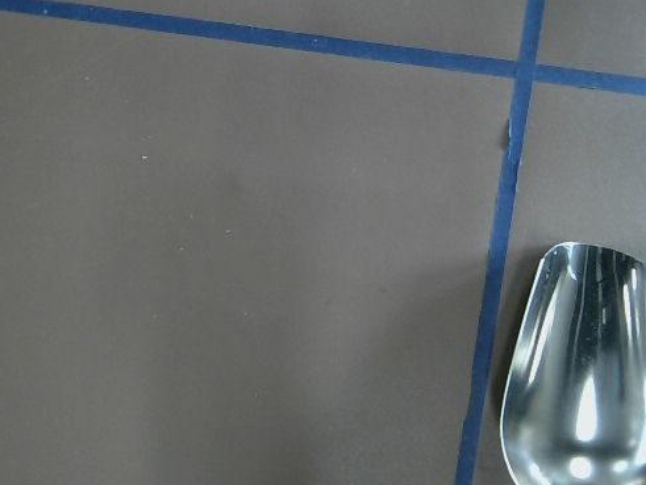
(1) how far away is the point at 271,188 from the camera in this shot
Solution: 0.357 meters
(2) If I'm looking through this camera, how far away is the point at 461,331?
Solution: 0.357 meters
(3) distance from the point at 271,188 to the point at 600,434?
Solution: 0.229 meters
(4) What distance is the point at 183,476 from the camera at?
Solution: 0.365 meters
